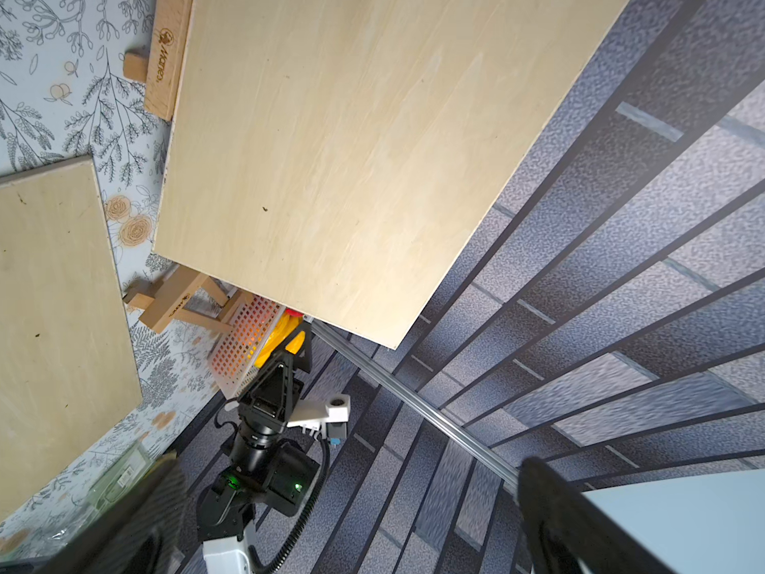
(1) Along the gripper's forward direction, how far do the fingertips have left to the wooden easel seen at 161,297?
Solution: 33.7 cm.
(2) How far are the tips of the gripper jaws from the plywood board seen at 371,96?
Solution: 23.6 cm.
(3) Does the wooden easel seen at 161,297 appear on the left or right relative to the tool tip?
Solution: Left.
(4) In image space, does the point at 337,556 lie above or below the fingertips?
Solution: Below.
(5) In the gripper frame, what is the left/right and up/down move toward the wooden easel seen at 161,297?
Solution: 25.0 cm left, 14.2 cm down.
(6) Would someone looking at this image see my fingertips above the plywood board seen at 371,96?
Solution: No.
